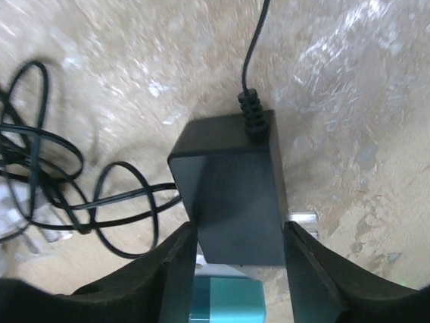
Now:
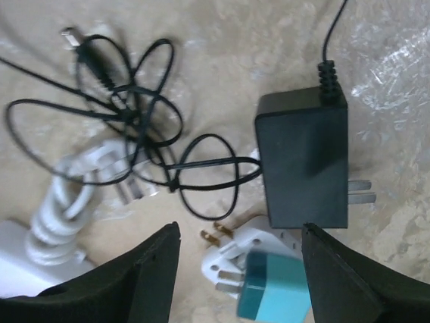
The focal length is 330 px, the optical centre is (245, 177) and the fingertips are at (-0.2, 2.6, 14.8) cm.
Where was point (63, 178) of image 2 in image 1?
out of view
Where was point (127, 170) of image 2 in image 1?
[23, 220]
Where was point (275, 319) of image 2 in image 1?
out of view
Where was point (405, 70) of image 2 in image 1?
[326, 65]
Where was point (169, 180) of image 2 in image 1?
[77, 223]
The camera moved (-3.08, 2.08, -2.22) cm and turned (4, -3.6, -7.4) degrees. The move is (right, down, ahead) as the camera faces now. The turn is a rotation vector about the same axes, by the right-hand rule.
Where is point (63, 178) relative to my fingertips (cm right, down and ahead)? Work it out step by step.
Same point in image 1: out of view, so can't triangulate
Estimated depth ≈ 20.2 cm
Right of the camera = (x − centre x) × depth ÷ focal length = (63 − 245) × 20.2 ÷ 330 = -11.1 cm
Down from the camera = (y − centre y) × depth ÷ focal length = (178 − 177) × 20.2 ÷ 330 = 0.1 cm
From the fingertips = (right, down, depth) − fingertips = (-11.1, 0.1, 20.2) − (-0.2, 2.6, 14.8) = (-10.9, -2.5, 5.4) cm
Between the fingers? no
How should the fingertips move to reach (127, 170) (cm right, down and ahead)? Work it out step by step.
Same point in image 1: (23, 220)
Lens distortion: small
Without the rotation = (23, 220) rotated by (-4, 3.6, 7.4) degrees = (45, 215)
Disparity in x = 45 − 127 = -82 px
Pixels from centre = 45 − 245 = -200 px
Depth = (focal length × move right − pixels from centre × move ahead) ÷ disparity = (330 × (-3.08) − (-200) × (-2.22)) ÷ (-82) = (-1016.4 − 444) ÷ (-82) = -1460.4 ÷ (-82) = 17.8 cm
Right of the camera = (x − centre x) × depth ÷ focal length = (127 − 245) × 17.8 ÷ 330 = -6.4 cm
Down from the camera = (y − centre y) × depth ÷ focal length = (170 − 177) × 17.8 ÷ 330 = -0.4 cm
From the fingertips = (right, down, depth) − fingertips = (-6.4, -0.4, 17.8) − (-0.2, 2.6, 14.8) = (-6.2, -3.0, 3.0) cm
Between the fingers? no
